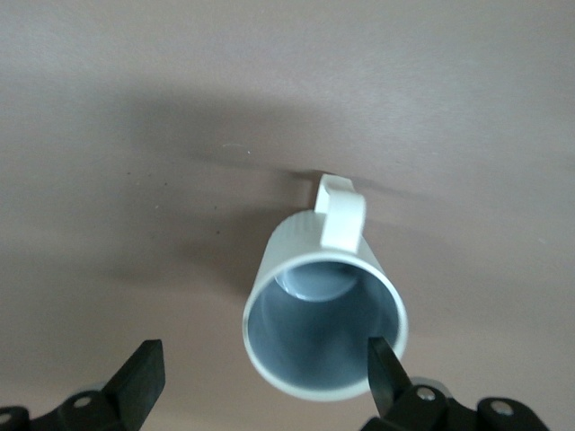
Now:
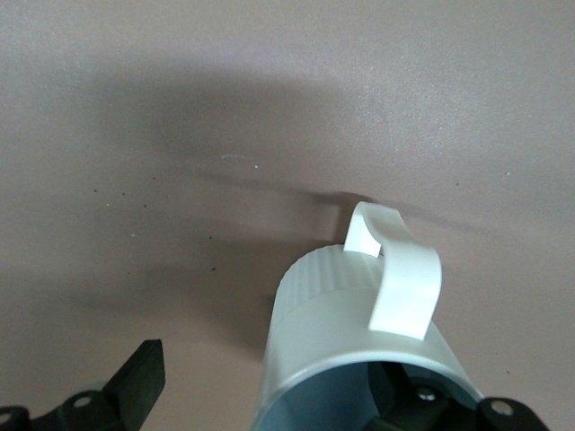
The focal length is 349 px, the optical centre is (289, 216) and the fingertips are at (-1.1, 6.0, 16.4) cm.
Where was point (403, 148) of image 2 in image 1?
[357, 136]
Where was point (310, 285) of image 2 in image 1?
[287, 233]
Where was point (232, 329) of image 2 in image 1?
[233, 279]
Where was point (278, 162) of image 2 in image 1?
[264, 148]
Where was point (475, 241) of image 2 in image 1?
[412, 205]
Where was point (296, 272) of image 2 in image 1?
[279, 228]
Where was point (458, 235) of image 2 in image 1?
[399, 200]
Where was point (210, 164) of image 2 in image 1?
[215, 151]
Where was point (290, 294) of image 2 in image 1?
[273, 241]
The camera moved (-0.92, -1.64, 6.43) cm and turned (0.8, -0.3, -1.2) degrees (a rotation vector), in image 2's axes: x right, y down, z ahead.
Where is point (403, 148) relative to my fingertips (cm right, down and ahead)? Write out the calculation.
Match in image 1: (357, 136)
Lens distortion: small
Corrected for the turn = (357, 136) rotated by (-0.8, 0.3, 1.2) degrees = (360, 142)
Shift in x = 360 - 403 = -43 px
Pixels from centre = 360 - 289 = 71 px
Depth = (focal length * move right - pixels from centre * move ahead) / shift = (349 * (-0.92) - 71 * 6.43) / (-43) = (-321.08 - 456.53) / (-43) = -777.61 / (-43) = 18.1 cm
Right of the camera = (x - centre x) * depth / focal length = (403 - 289) * 18.1 / 349 = 5.9 cm
Down from the camera = (y - centre y) * depth / focal length = (148 - 216) * 18.1 / 349 = -3.5 cm
Offset = (right, down, depth) - fingertips = (5.9, -3.5, 18.1) - (-1.1, 6.0, 16.4) = (7.0, -9.5, 1.7) cm
Between the fingers? no
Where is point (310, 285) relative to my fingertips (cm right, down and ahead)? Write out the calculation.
Match in image 1: (287, 233)
Lens distortion: small
Corrected for the turn = (287, 233) rotated by (-0.8, 0.3, 1.2) degrees = (288, 238)
Shift in y = 238 - 285 = -47 px
Pixels from centre = 238 - 216 = 22 px
Depth = (focal length * move down - pixels from centre * move ahead) / shift = (349 * (-1.64) - 22 * 6.43) / (-47) = (-572.36 - 141.46) / (-47) = -713.82 / (-47) = 15.2 cm
Right of the camera = (x - centre x) * depth / focal length = (310 - 289) * 15.2 / 349 = 0.9 cm
Down from the camera = (y - centre y) * depth / focal length = (285 - 216) * 15.2 / 349 = 3.0 cm
Offset = (right, down, depth) - fingertips = (0.9, 3.0, 15.2) - (-1.1, 6.0, 16.4) = (2.0, -3.0, -1.2) cm
Between the fingers? no
